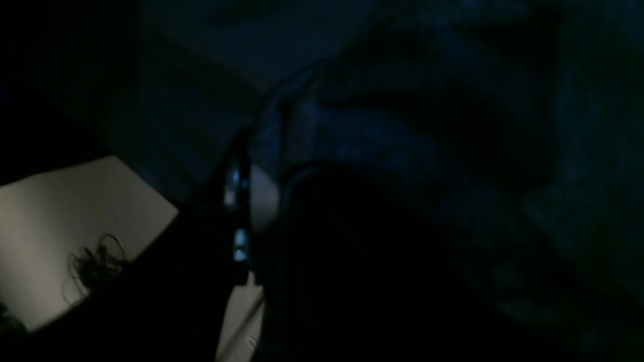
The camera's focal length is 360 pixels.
Give me the direct distance from pixel [118, 102] to pixel [112, 212]. I need it in millimetres. Tell me briefly. -> 1618 mm or so.
Pixel [118, 102] — depth? I need it in millimetres. Tell me briefly. -> Maybe 230 mm.
Which one is more distant from the lens: pixel [173, 122] or pixel [112, 212]? Answer in a sentence. -> That's pixel [112, 212].
Pixel [133, 79] to pixel [173, 122], how far? I need it in millimetres. Tell me briefly. -> Around 41 mm.
how far between pixel [113, 91] and pixel [137, 165]
I need it in millimetres. Tell me briefly. -> Close to 51 mm.
Check: pixel [113, 91] nearer than 150 mm to camera? -> No.
How far off is pixel [137, 165] from whoever took this picture? I need it in millimetres. Tell me briefly. -> Close to 239 mm.
How far does pixel [133, 79] lie from the point of view of this shot? I need it in millimetres. Tell me briefly. -> 216 mm, roughly.
